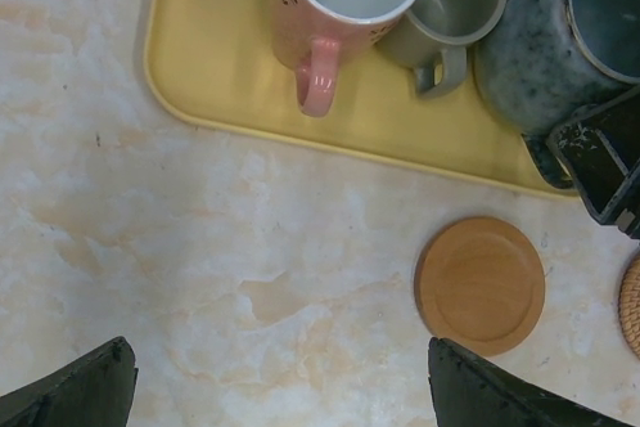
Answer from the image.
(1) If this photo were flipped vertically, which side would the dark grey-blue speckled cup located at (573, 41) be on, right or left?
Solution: right
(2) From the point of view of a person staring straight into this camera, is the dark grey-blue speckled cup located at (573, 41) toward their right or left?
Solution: left
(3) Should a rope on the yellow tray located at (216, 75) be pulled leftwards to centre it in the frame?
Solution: no
